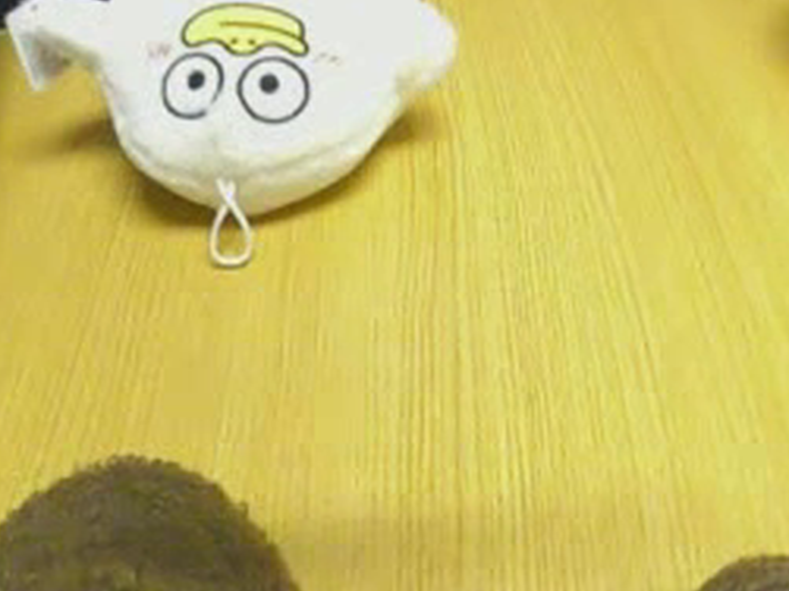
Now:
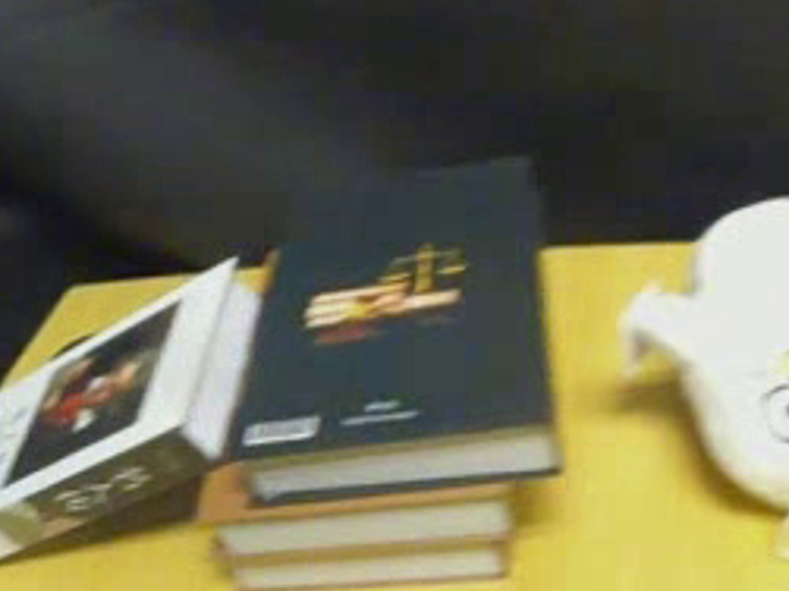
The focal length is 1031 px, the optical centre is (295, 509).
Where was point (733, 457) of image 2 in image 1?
[142, 151]
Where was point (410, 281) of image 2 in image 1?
out of view
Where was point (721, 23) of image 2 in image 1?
out of view
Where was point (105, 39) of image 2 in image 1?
out of view
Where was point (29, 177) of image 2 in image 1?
out of view
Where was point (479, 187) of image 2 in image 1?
out of view
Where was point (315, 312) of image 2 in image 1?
out of view
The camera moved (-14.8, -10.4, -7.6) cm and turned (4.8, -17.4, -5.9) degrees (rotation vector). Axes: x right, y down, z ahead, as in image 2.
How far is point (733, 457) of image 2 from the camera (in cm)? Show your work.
In image 1: (142, 151)
Lens distortion: too large to triangulate
Estimated depth: about 50.3 cm
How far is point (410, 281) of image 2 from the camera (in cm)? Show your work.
In image 1: out of view, so can't triangulate
Estimated depth: about 58.8 cm
